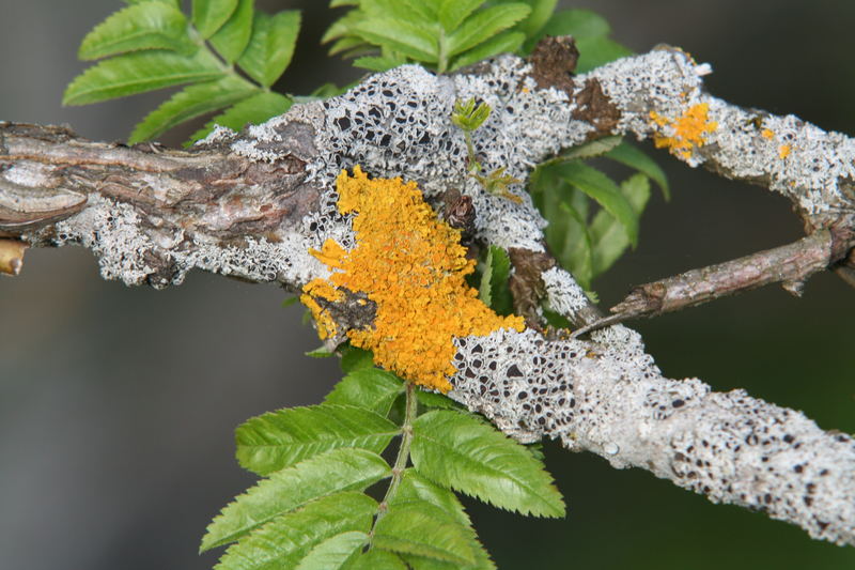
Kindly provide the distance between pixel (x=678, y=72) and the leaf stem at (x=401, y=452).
4 in.
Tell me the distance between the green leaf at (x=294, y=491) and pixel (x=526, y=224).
3 in.
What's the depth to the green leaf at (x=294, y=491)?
9 in.
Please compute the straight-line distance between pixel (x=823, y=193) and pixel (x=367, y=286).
4 in.
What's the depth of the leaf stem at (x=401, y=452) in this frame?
9 in.
